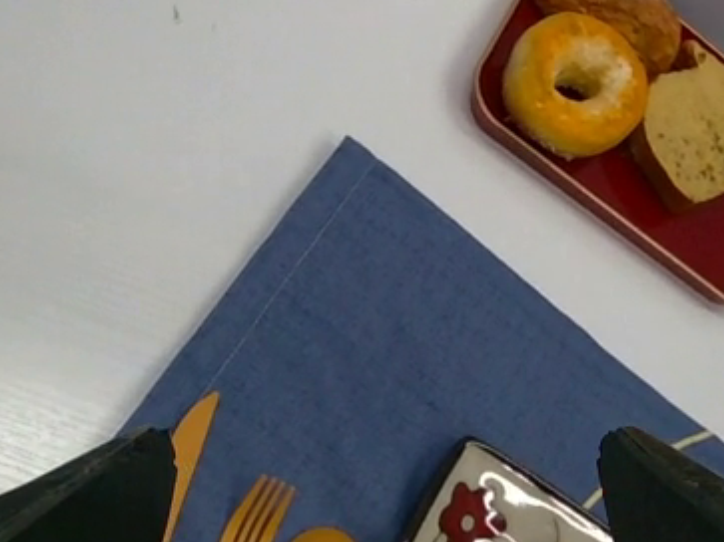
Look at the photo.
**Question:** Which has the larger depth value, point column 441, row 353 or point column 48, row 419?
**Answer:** point column 441, row 353

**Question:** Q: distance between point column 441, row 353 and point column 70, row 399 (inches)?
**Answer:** 7.3

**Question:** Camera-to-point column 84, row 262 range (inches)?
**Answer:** 14.9

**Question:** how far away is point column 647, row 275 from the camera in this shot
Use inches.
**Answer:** 19.0

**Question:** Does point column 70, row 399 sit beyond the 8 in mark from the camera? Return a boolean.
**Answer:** true

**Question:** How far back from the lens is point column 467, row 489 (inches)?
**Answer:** 15.2

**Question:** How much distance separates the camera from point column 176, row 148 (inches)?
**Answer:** 16.2

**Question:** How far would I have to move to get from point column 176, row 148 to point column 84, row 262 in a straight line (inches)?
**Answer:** 3.0

